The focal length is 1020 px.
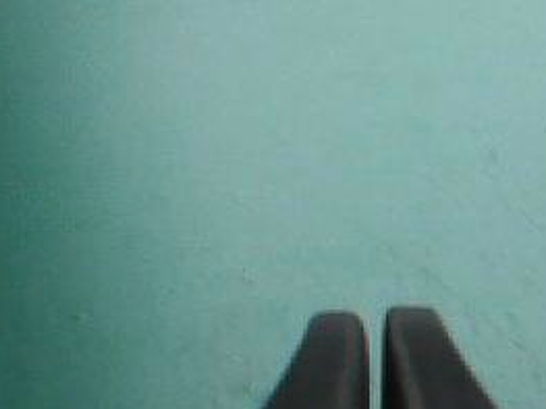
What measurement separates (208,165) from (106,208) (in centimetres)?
5.0

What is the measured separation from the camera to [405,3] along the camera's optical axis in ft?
1.829

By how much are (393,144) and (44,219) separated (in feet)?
0.526

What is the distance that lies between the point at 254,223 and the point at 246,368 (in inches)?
2.86

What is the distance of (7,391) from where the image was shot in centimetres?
39.5

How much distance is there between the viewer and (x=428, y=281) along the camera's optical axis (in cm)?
43.0

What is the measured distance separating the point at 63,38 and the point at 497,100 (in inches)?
8.79

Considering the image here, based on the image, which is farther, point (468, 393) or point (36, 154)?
point (36, 154)

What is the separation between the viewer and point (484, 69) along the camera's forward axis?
52.1cm

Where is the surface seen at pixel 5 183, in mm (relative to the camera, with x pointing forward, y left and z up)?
(464, 116, 10)

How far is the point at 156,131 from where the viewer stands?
0.487 m

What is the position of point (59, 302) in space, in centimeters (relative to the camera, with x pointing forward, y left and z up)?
(42.2, 8.4, -3.8)

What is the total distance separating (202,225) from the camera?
45.0 cm

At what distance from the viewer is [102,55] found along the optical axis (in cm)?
52.4

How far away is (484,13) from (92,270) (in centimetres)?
26.0

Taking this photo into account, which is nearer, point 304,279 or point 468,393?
point 468,393

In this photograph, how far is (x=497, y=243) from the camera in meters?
0.444

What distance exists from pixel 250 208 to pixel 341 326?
1.132 feet

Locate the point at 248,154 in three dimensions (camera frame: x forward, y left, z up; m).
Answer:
(0.479, 0.011, 0.023)

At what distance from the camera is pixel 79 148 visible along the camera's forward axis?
47.9 cm
